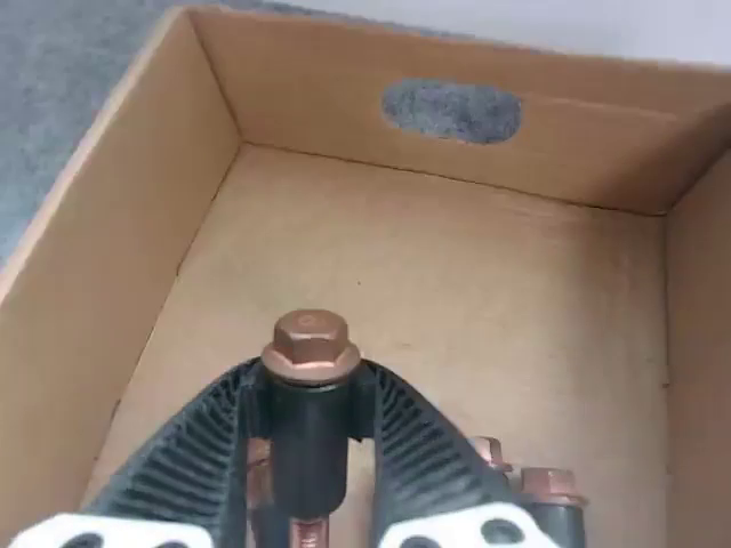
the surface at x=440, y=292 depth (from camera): 218 millimeters
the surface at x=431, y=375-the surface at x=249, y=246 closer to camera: The surface at x=431, y=375
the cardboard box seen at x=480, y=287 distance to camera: 217 millimeters
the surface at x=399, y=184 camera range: 248 millimeters
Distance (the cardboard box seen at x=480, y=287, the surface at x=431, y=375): 43 millimeters
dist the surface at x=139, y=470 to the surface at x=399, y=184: 186 millimeters
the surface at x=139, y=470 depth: 85 millimeters
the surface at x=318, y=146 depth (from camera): 256 millimeters
